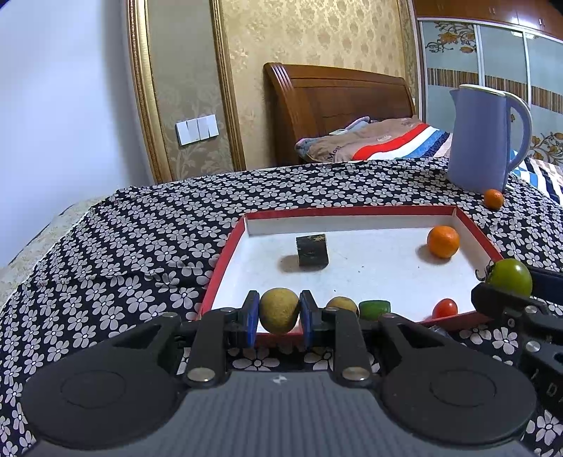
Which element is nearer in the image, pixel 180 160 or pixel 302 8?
pixel 180 160

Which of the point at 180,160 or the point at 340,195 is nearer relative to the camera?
the point at 340,195

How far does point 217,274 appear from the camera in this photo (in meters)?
0.263

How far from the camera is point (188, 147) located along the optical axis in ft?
3.119

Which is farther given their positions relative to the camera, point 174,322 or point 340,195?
point 340,195

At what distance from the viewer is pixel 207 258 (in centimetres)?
34.4

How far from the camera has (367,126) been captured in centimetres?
141.8

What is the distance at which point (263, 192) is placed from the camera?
52.2 cm

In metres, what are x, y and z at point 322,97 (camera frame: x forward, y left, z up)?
(1.308, -0.240, 0.760)

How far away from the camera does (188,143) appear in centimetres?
94.0

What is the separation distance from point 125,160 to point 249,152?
57.1 cm

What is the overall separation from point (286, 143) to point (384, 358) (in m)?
1.250

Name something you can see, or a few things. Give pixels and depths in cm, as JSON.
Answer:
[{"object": "small red tomato", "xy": [445, 308], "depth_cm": 19.6}, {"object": "shallow red box", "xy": [225, 260], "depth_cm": 28.8}, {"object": "orange tangerine", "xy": [443, 241], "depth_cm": 27.3}, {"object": "larger yellow-brown fruit", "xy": [279, 310], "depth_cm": 13.4}, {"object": "small tangerine", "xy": [493, 199], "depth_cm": 37.3}, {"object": "dark stubby cylinder", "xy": [311, 251], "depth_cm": 29.0}]

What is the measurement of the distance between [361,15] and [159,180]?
6.441ft

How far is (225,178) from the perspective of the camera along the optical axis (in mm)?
634

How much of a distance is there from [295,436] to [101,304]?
33.8cm

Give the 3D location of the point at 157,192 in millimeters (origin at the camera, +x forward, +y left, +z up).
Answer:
(591, 296, 103)

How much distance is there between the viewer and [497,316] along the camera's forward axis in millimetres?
107
